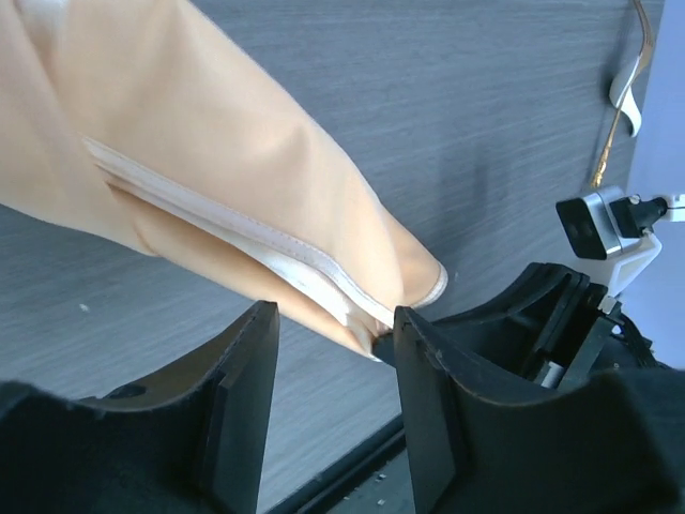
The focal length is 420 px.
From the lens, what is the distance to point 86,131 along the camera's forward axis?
0.446 ft

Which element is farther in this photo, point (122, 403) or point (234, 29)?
point (234, 29)

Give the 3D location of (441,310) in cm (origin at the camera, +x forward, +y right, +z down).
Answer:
(32.8, 7.6, 4.0)

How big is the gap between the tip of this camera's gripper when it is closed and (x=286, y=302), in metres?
0.060

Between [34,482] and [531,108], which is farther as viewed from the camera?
[531,108]

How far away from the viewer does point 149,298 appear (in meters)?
0.181

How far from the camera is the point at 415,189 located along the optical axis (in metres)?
0.272

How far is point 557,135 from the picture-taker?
37.1cm

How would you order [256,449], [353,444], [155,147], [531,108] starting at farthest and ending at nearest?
1. [531,108]
2. [353,444]
3. [155,147]
4. [256,449]

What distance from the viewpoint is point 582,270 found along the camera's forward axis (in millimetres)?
258

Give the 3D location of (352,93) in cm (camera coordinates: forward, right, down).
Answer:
(22.0, 0.5, -8.7)

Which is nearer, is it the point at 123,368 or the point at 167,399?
the point at 167,399

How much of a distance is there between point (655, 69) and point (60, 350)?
0.633 metres

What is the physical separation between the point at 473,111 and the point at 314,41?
5.39 inches

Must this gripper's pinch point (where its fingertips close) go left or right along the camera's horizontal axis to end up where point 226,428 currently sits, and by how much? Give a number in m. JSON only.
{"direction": "left", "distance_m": 0.019}

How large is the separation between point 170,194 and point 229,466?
10.0cm

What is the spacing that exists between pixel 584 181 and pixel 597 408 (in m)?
0.469

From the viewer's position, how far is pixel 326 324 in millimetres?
223

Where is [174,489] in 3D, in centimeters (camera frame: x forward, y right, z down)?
(6.2, -2.5, 3.4)

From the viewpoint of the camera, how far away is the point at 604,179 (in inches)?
18.35

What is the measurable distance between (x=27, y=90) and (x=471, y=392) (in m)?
0.143

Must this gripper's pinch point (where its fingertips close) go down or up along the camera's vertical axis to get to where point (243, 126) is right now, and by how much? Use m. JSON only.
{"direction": "up", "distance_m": 0.068}

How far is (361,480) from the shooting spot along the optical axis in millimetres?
324

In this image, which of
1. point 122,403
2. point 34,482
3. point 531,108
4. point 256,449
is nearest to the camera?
point 34,482

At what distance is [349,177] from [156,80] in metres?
0.088

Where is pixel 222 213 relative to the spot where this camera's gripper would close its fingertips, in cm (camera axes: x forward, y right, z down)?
(0.7, -4.2, -3.5)

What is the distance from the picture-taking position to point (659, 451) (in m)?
0.031
